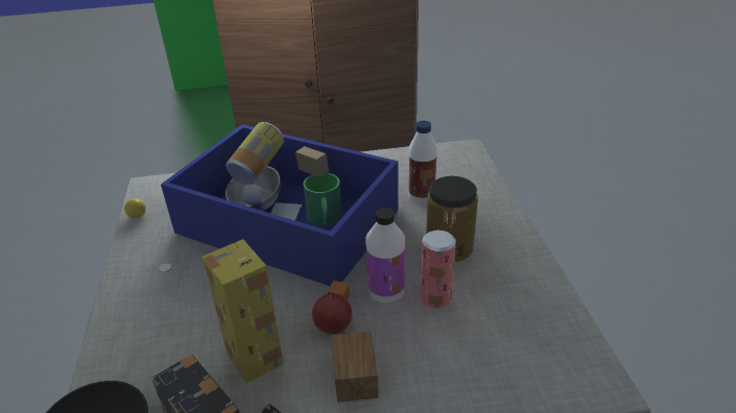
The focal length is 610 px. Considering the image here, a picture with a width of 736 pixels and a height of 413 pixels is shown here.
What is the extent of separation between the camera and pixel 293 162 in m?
1.31

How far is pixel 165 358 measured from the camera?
37.76 inches

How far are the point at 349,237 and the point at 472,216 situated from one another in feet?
0.72

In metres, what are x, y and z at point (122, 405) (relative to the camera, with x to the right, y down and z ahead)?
(-0.357, 0.289, 0.870)

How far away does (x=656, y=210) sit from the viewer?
8.450 ft

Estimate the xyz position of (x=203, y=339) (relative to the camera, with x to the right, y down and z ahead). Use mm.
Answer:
(-272, 219, 989)

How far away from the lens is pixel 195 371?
842mm

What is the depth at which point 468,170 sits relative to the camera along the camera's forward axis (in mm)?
1375

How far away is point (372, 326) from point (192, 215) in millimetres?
421

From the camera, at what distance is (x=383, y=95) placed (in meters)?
2.13

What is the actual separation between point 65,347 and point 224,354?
1383 millimetres

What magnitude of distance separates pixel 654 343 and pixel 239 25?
1754 mm

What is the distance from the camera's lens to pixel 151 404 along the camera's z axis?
88.9 cm

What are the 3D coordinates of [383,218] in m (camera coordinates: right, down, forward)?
(0.025, 0.019, 0.960)

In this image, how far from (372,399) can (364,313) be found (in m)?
0.17

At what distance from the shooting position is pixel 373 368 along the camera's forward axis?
866 millimetres

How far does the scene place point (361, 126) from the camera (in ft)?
7.14
